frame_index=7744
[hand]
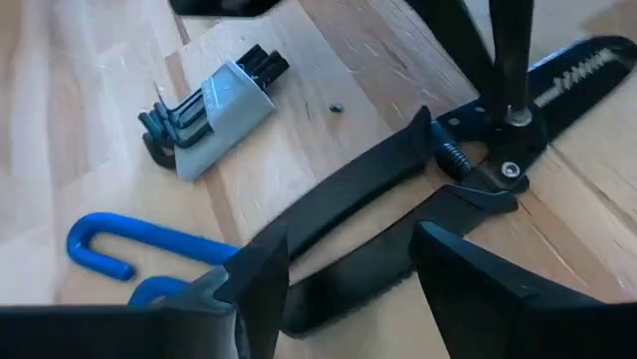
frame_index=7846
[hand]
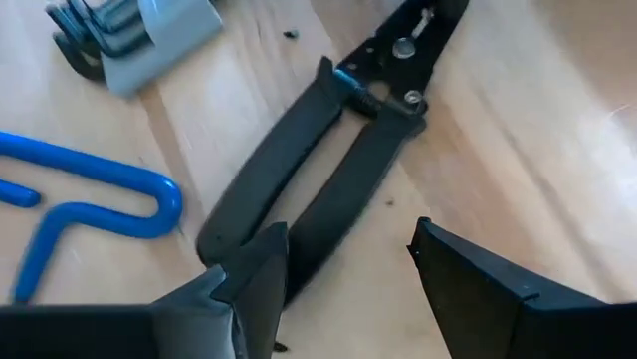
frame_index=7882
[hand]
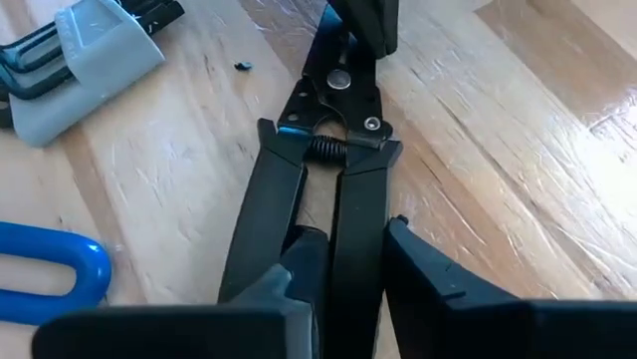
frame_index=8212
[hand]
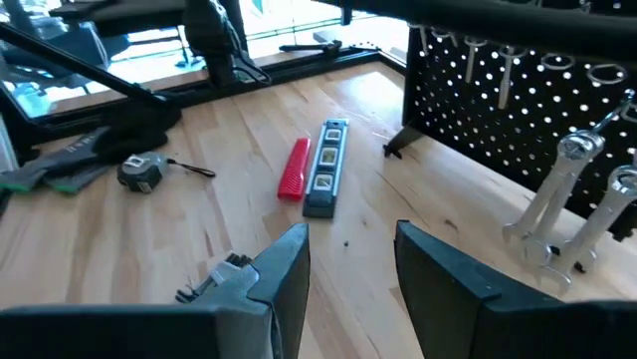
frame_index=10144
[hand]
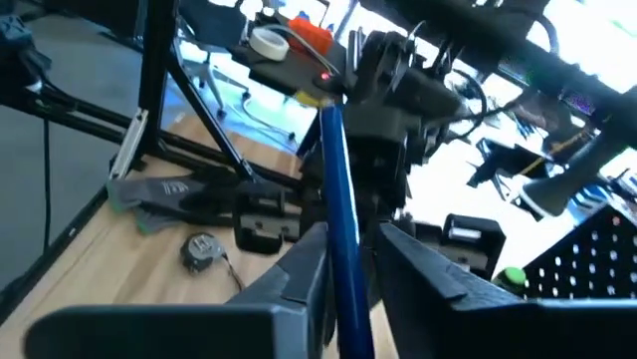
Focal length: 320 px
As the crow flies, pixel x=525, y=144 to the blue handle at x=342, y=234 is 2523 mm.
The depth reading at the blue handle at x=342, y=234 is 94 mm.
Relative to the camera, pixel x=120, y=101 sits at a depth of 1928 mm.
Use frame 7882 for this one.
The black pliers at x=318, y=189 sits 105 mm from the camera.
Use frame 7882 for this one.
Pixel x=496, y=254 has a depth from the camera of 103 mm.
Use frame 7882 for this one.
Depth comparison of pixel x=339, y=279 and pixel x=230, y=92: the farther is pixel x=230, y=92.
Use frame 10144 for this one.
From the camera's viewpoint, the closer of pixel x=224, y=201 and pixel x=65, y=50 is pixel x=224, y=201.
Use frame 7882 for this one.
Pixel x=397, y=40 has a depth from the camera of 114 mm.
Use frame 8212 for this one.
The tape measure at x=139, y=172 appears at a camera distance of 448 mm.
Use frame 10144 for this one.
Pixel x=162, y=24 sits 515 mm from the camera.
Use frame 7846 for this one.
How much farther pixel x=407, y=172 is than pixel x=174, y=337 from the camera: 93 mm.
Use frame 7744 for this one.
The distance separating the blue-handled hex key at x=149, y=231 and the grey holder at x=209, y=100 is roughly 68 mm.
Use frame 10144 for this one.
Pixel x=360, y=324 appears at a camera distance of 82 mm.
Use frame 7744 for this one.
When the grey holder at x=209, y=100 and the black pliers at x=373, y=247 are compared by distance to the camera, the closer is the black pliers.
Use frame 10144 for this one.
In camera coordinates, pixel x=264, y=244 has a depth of 248 mm.
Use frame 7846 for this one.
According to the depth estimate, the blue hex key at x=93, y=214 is 130 mm from the camera.
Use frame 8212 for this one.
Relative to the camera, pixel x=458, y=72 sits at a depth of 408 mm.
